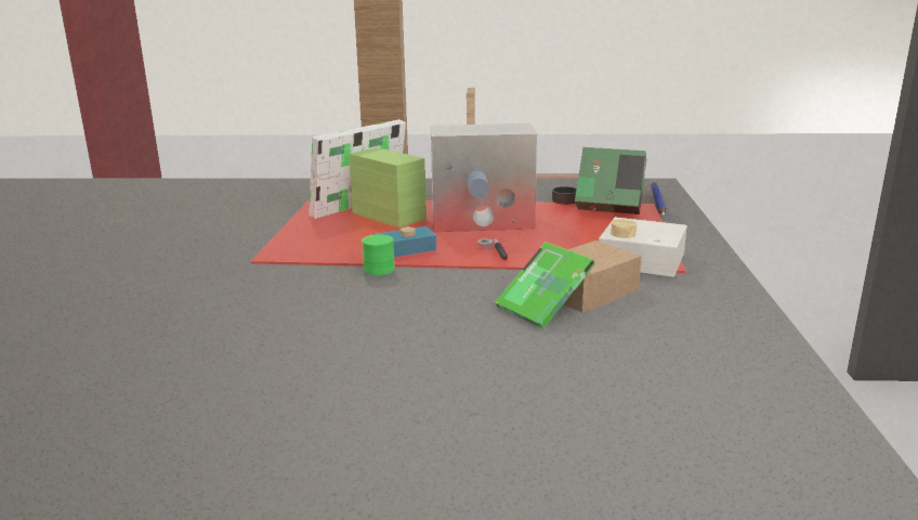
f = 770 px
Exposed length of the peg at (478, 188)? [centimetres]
3.5

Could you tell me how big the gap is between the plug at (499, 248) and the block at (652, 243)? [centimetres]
9.9

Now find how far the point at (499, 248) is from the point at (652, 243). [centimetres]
16.9

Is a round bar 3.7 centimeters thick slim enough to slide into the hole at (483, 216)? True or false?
False.

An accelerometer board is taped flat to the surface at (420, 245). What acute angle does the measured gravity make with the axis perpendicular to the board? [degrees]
90

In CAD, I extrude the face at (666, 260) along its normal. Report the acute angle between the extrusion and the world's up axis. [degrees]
90

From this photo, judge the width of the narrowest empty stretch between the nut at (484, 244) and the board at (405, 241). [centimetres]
4.7

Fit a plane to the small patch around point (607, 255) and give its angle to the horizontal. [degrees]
0

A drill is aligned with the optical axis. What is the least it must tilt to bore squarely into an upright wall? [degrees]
21

